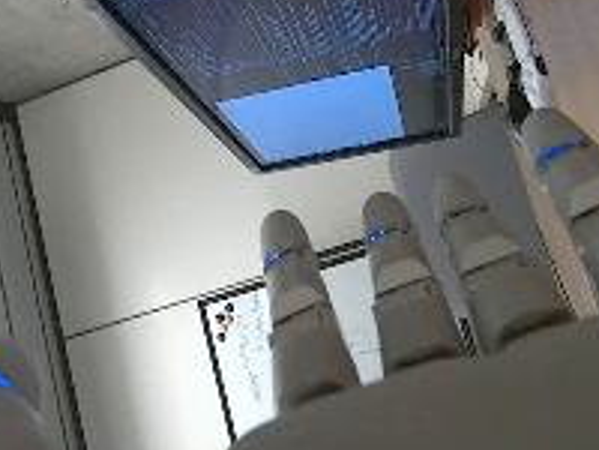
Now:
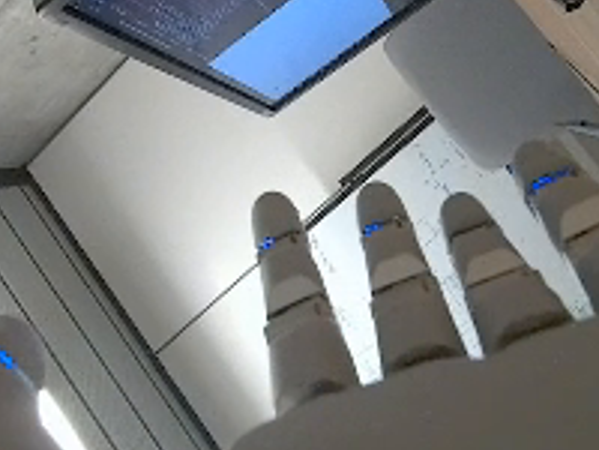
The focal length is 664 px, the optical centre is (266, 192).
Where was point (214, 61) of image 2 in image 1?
[222, 103]
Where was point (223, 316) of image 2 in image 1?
[146, 330]
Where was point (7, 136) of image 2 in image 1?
[8, 70]
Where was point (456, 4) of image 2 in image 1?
[468, 149]
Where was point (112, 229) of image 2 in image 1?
[72, 202]
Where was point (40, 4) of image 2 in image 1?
out of view
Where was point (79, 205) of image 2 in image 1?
[50, 165]
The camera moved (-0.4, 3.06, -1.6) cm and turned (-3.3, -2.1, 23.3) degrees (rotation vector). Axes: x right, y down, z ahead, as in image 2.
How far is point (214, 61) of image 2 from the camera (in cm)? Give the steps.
Same point in image 1: (222, 103)
Lens distortion: small, but non-square pixels can throw off triangulation
Depth by eye ≈ 93.8 cm
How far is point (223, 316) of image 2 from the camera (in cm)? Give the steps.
Same point in image 1: (146, 330)
Lens distortion: small, but non-square pixels can throw off triangulation
Depth by eye ≈ 252.6 cm
